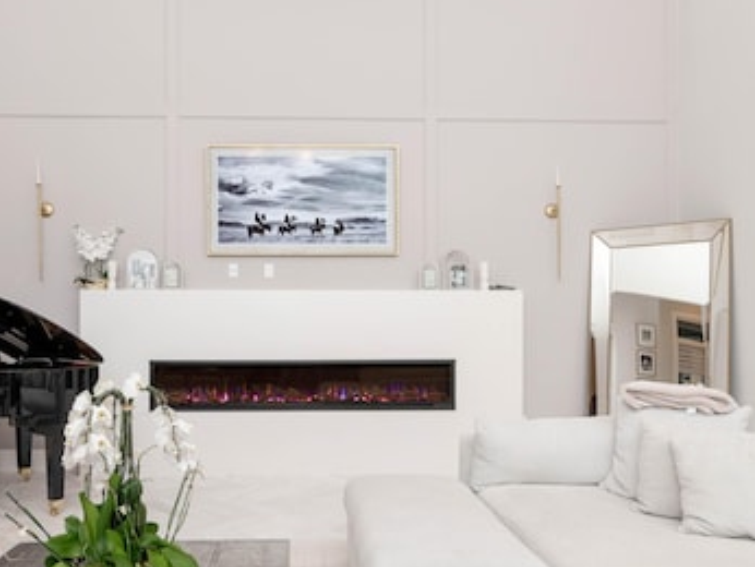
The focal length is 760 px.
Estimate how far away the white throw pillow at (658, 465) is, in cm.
300.2
